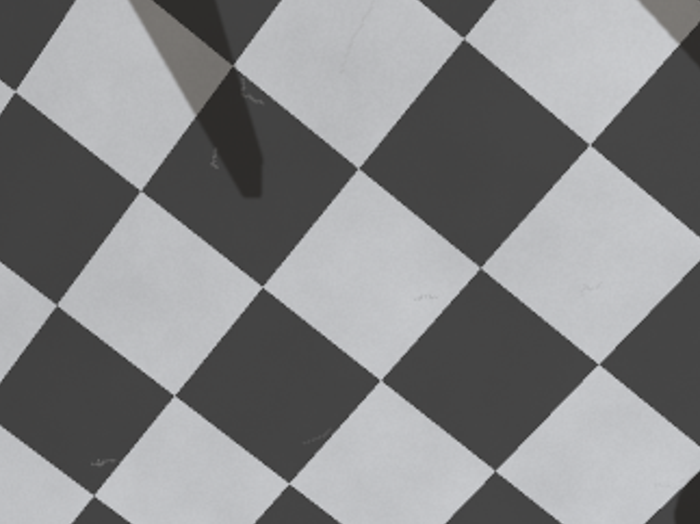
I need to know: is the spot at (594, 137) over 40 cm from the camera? No.
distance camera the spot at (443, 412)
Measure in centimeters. I'd estimate 25.6 cm.
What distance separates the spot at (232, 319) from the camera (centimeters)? Its depth is about 25.5 cm.
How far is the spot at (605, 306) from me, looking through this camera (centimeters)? The spot at (605, 306) sits about 24.7 cm away.
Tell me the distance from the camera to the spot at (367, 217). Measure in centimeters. 24.6 cm or so.
